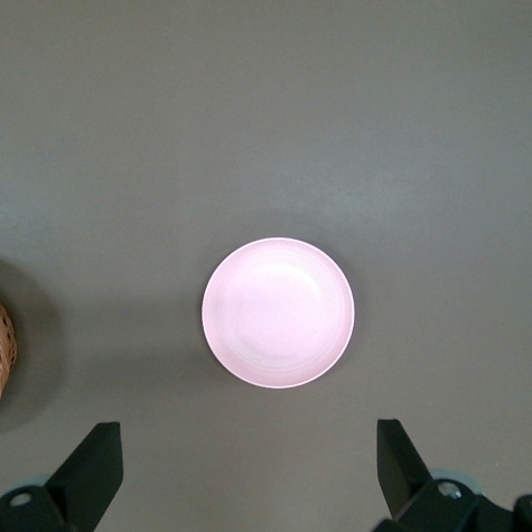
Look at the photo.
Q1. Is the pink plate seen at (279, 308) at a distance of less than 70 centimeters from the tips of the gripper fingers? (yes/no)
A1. Yes

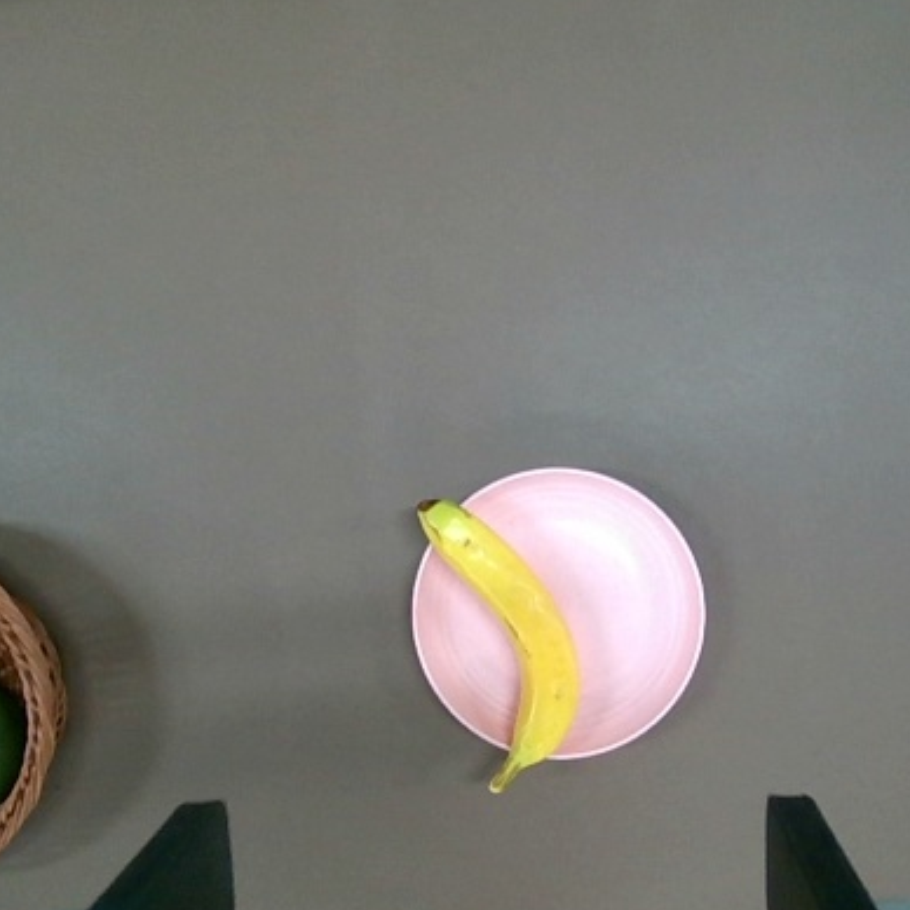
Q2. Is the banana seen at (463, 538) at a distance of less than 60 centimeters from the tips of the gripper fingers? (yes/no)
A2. Yes

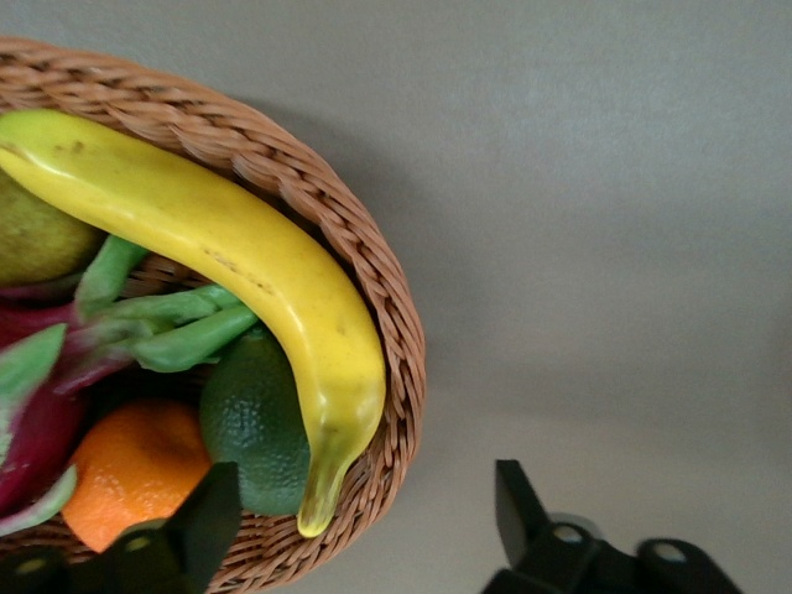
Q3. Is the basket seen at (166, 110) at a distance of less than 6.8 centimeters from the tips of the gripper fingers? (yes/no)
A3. No

